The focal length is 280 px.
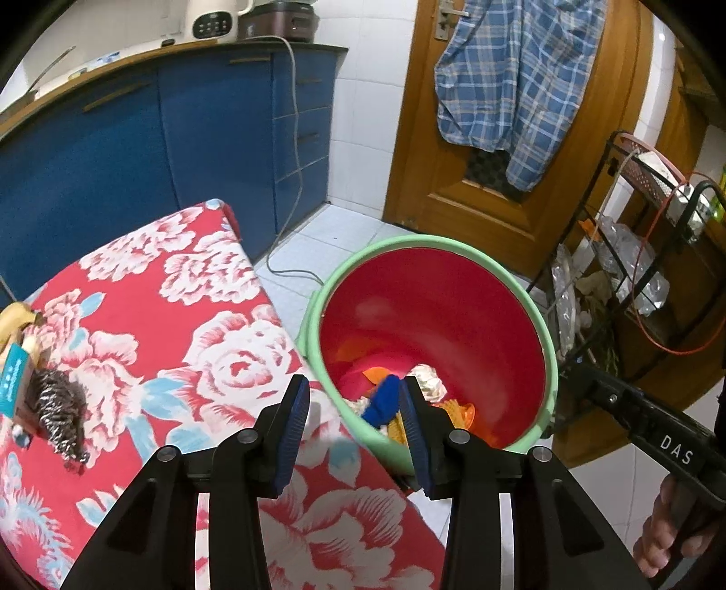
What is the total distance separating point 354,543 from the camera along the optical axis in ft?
0.369

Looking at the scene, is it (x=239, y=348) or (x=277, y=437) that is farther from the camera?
(x=239, y=348)

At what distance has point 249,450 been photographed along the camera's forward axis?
0.231ft

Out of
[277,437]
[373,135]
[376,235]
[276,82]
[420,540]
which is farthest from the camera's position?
[376,235]

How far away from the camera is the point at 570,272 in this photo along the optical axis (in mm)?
623

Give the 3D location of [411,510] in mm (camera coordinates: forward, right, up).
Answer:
(127, 31, -113)

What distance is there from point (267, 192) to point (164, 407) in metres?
0.896

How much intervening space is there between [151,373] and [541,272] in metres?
0.967

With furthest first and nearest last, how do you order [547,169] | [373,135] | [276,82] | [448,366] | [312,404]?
[373,135], [547,169], [276,82], [448,366], [312,404]

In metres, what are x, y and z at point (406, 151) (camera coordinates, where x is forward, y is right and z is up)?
(0.971, 0.197, 0.630)

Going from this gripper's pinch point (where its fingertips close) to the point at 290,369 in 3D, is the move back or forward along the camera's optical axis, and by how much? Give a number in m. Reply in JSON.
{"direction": "forward", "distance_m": 0.047}

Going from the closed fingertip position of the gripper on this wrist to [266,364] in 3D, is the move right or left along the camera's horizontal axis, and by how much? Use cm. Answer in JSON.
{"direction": "left", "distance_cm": 6.1}

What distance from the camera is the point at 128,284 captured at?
0.209 metres

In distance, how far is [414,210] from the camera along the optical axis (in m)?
1.158

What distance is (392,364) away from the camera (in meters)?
0.459

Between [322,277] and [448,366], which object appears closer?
[448,366]

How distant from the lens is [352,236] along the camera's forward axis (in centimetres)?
118.8

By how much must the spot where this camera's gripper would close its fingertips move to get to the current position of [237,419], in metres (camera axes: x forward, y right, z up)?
(0.021, -0.073, -0.032)

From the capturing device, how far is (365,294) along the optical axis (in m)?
0.322

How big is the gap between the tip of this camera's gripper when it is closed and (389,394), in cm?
28.4

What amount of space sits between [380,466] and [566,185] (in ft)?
3.666

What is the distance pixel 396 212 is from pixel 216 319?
114.0 cm

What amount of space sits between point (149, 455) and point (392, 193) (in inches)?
47.77

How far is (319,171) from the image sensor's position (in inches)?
44.19

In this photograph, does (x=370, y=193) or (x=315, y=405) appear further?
(x=370, y=193)

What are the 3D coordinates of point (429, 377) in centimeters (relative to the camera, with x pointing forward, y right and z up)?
(42.4, 11.4, -10.6)

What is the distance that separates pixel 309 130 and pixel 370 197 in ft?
1.442
